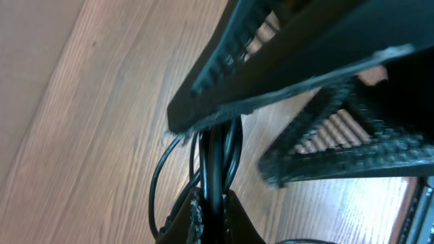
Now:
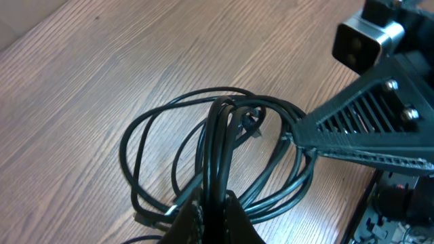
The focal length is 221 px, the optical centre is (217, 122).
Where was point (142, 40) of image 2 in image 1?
[137, 47]
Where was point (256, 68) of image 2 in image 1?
hidden
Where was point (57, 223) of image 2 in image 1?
[121, 230]
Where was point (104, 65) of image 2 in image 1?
[113, 84]
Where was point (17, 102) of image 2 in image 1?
[62, 140]
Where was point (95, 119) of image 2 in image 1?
[122, 135]
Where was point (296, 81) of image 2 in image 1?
hidden
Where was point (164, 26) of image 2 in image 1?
[151, 25]
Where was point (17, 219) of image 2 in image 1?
[94, 232]
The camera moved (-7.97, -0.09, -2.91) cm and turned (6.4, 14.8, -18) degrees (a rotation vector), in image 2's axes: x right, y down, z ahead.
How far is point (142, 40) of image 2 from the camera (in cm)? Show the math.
Same point in image 1: (137, 47)
Lens distortion: small
Corrected for the turn = (137, 47) rotated by (-6.4, -14.8, 18) degrees = (97, 34)
Parallax in x = 97 - 142 = -45 px
Pixels from centre = 97 - 217 = -120 px
Depth = (focal length * move right - pixels from centre * move ahead) / parallax = (221 * (-7.97) - (-120) * (-2.91)) / (-45) = (-1761.37 - 349.2) / (-45) = -2110.57 / (-45) = 46.9 cm
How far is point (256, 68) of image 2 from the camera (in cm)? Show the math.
Same point in image 1: hidden, so can't triangulate
Depth: about 49.2 cm
